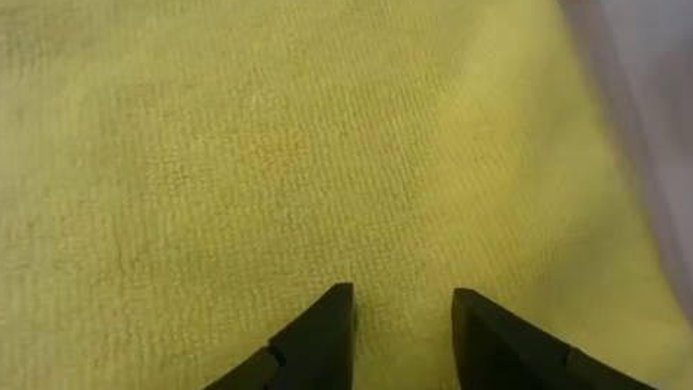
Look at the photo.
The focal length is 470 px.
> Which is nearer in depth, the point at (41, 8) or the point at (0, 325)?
The nearer to the camera, of the point at (41, 8) and the point at (0, 325), is the point at (0, 325).
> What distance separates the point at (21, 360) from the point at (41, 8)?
The 3D distance between the point at (21, 360) and the point at (41, 8) comes to 8.0 cm.
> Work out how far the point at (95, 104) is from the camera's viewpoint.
Relative to the camera, the point at (95, 104) sits at a depth of 11.1 cm.
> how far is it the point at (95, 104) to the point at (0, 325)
The distance from the point at (95, 104) to the point at (0, 325) is 5.1 cm.
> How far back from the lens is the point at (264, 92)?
From where the picture was taken, the point at (264, 92) is about 12.2 cm away.
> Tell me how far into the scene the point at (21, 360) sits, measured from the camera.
The point at (21, 360) has a depth from the camera of 9.2 cm.
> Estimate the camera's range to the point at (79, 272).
The estimated depth of the point at (79, 272) from the camera is 9.9 cm.
